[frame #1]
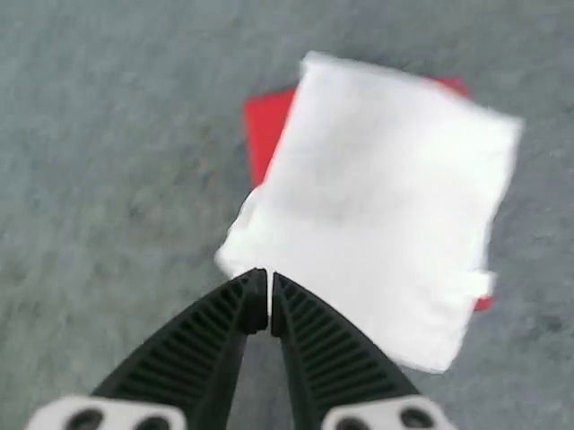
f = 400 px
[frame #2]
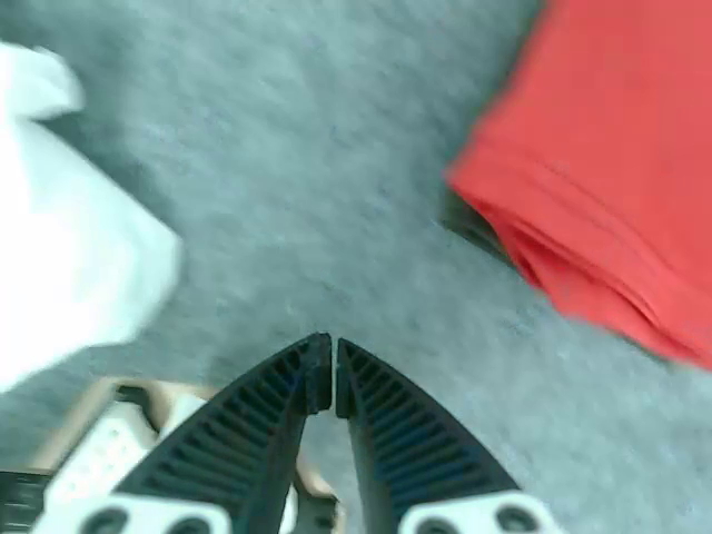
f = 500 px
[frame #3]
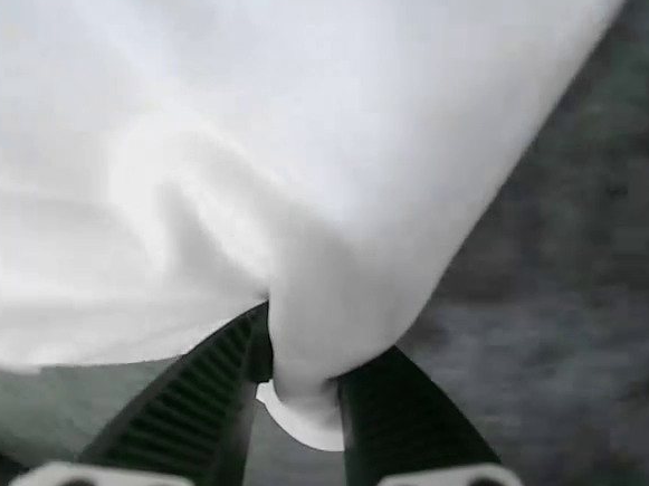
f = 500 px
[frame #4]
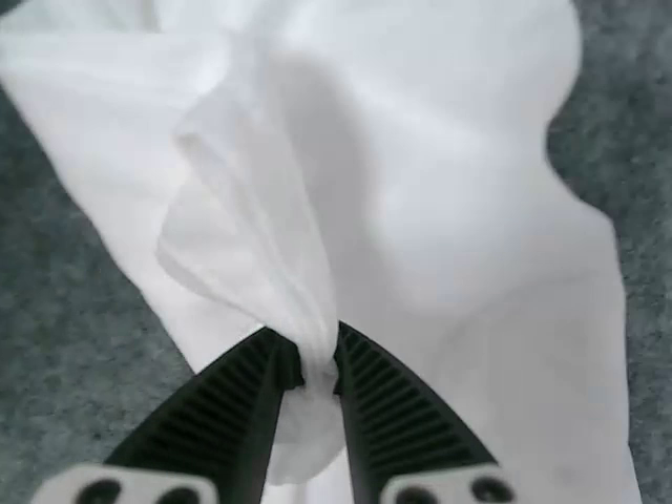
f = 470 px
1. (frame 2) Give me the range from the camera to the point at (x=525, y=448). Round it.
The camera is 10 inches from the point at (x=525, y=448).
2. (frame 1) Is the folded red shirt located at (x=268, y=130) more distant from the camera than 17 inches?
No.
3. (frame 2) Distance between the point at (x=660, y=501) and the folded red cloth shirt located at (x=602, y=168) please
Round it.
Approximately 9 inches.
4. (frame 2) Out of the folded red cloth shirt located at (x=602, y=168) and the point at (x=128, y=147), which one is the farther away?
Probably the point at (x=128, y=147).
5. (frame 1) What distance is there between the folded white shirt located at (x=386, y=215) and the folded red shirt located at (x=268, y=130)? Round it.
4 inches or so.
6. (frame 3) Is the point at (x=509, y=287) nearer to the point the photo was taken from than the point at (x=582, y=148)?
No.
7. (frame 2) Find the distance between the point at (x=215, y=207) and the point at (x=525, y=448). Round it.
Close to 8 inches.
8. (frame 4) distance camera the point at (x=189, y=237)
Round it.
Around 5 inches.
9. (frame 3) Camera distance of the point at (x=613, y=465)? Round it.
I'd say 7 inches.
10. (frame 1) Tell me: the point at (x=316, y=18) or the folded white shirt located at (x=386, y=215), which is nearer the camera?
The folded white shirt located at (x=386, y=215) is the nearer one.
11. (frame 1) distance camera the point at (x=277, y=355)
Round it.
Looks like 12 inches.
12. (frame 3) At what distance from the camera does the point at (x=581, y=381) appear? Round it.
Approximately 6 inches.
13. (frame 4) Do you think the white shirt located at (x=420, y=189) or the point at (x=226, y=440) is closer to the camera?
The point at (x=226, y=440) sits closer.
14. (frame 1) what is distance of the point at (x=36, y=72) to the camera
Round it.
Its depth is about 14 inches.
